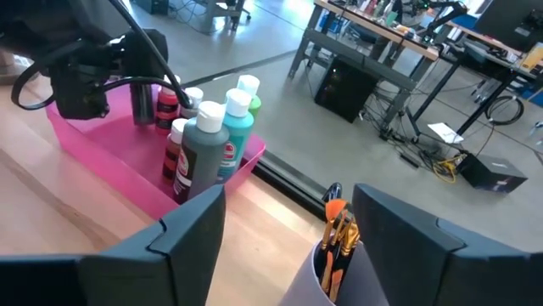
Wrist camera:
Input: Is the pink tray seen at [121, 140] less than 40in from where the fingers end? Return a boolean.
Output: true
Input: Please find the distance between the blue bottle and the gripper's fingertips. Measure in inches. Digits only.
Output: 9.0
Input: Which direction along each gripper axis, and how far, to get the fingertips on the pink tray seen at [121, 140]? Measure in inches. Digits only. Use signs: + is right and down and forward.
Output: (-9.6, 3.2, 12.3)
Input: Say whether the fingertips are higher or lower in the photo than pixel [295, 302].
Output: higher
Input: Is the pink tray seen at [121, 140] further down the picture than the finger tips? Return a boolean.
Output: false
